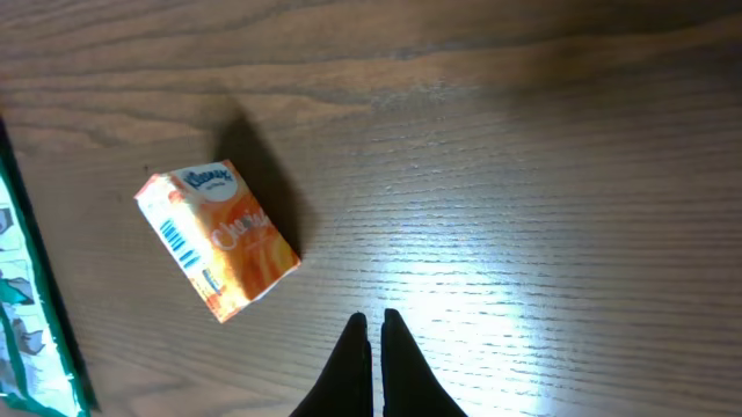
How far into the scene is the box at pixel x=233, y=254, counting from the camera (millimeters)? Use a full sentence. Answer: From the viewpoint of this photo, the box at pixel x=233, y=254 is 175 mm away.
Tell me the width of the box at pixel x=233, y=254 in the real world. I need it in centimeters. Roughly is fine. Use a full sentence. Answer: The real width of the box at pixel x=233, y=254 is roughly 5 cm.
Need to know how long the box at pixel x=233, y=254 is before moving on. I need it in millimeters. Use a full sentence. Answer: The longest visible dimension of the box at pixel x=233, y=254 is 70 mm.
